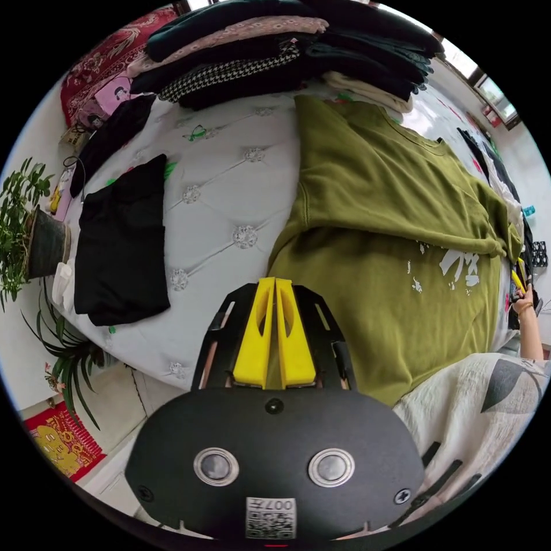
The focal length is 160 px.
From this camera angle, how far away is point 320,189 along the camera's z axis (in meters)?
0.22

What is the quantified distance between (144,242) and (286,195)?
0.902ft

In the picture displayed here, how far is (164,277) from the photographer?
257 millimetres

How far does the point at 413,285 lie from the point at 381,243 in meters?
0.11

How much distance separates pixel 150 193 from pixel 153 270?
0.16 metres

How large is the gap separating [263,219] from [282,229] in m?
0.04

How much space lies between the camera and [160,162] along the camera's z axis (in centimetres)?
26.1

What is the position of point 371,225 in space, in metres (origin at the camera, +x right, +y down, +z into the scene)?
(0.145, -0.076, 0.214)

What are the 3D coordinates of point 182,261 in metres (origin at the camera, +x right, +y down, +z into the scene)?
(-0.170, -0.025, 0.268)

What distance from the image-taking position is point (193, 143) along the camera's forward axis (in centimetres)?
28.2

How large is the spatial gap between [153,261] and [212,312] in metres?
0.14

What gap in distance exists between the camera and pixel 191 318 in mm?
258

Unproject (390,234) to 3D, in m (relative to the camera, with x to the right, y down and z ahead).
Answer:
(0.184, -0.067, 0.218)

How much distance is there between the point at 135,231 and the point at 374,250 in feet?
1.43

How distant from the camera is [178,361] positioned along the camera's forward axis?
25.1 cm

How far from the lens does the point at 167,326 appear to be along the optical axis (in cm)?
25.7

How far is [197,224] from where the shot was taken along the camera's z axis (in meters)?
0.27

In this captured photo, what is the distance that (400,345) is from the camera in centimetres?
21.9
